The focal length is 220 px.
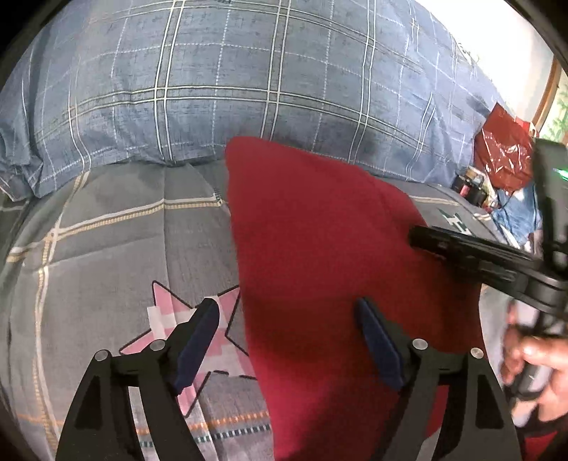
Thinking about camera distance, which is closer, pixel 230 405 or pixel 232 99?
pixel 230 405

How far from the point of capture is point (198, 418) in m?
0.105

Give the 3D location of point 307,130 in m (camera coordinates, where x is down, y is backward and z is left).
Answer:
(-0.163, -0.309, -0.036)

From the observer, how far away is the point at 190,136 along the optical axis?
269 millimetres

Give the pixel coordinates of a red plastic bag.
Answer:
(504, 152)

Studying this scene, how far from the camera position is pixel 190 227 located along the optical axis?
20.7 cm

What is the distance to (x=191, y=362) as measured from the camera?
0.074 meters

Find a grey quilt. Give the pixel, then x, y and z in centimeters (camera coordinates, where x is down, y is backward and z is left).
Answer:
(124, 248), at (1.0, -17.3, 15.3)

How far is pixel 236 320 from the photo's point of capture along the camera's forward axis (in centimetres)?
16.1

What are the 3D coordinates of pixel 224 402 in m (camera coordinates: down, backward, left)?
(0.113, -0.118, 0.041)

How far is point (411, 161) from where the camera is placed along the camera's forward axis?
0.372m

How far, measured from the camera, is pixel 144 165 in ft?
0.873

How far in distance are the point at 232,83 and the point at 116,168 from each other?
208mm

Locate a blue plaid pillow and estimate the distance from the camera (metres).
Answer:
(230,82), 0.239 metres

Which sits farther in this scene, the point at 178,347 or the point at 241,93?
the point at 241,93

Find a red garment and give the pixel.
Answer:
[319,255]

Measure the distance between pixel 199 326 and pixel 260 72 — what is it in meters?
0.309

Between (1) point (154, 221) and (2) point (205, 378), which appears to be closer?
(2) point (205, 378)

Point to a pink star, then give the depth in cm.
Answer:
(228,353), 14.2 cm

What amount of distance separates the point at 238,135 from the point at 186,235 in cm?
17.0

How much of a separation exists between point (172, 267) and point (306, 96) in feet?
0.935

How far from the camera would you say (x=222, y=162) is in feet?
1.034
